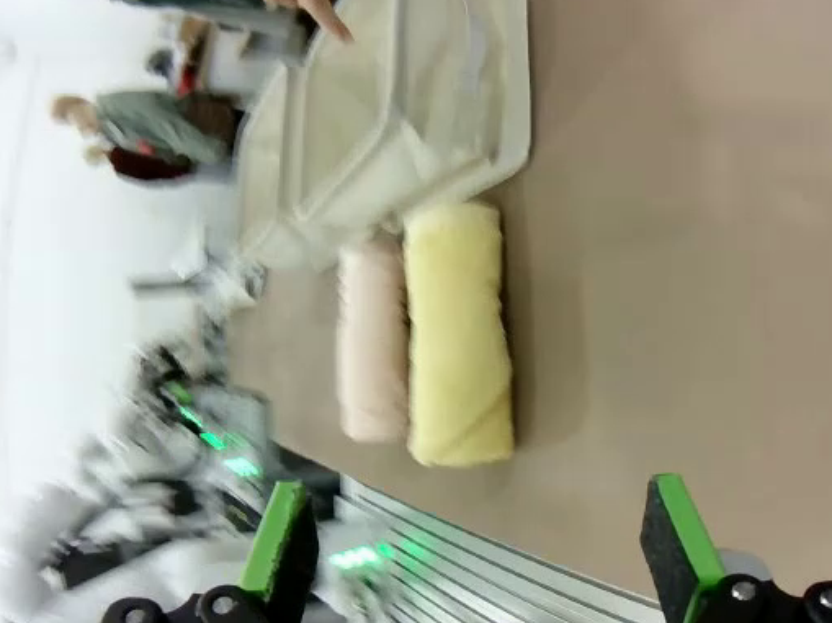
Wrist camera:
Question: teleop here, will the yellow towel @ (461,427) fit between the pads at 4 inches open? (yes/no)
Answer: yes

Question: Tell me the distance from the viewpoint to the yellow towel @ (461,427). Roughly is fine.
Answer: 18 inches

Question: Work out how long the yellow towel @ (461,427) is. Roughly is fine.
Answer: 8 inches

